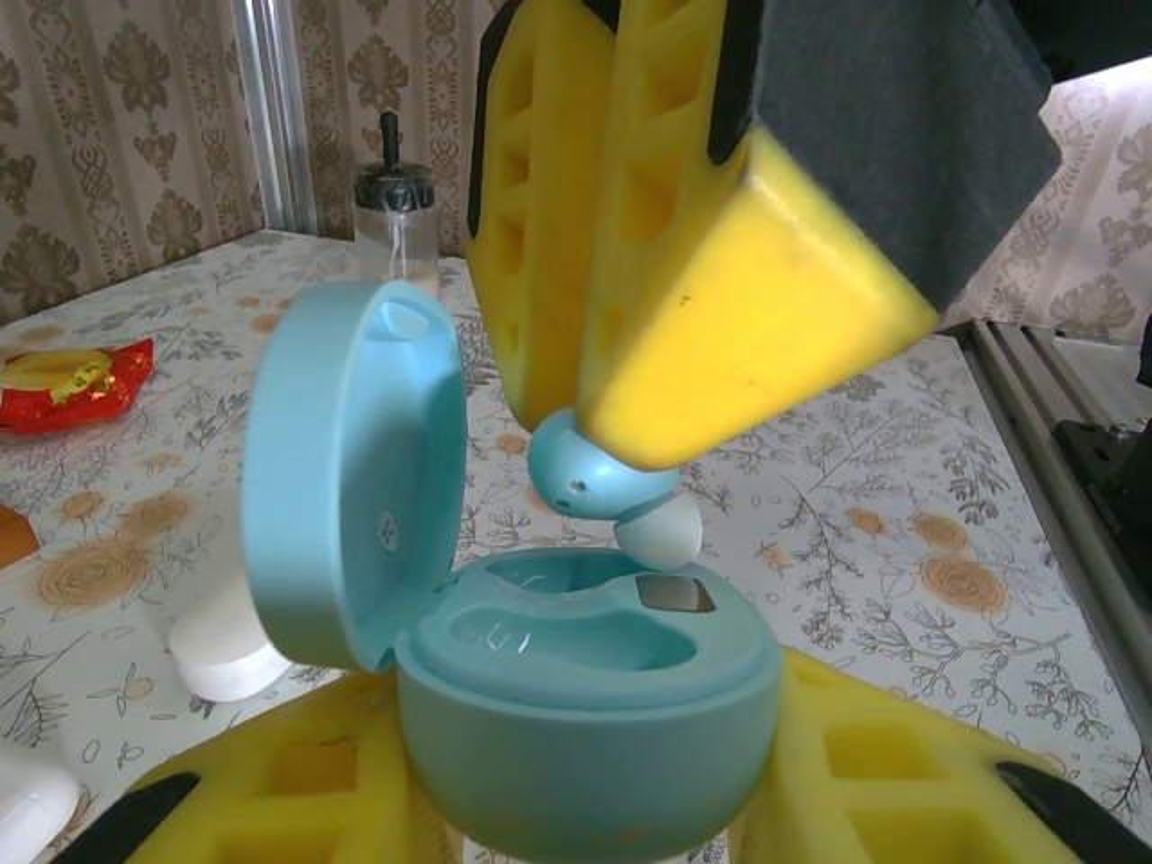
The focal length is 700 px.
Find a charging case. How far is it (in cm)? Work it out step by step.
Position in the image: (594, 704)
Edges: (257, 383), (722, 829)
Span in pixels = √((722 - 257)² + (829 - 383)²) = 644 px
Real span ≈ 5.5 cm
Depth = focal length · real span / span in pixels = 700 · 5.5 / 644 = 6.0 cm
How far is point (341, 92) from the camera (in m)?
0.72
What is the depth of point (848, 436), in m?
0.45
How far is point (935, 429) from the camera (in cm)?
46.6
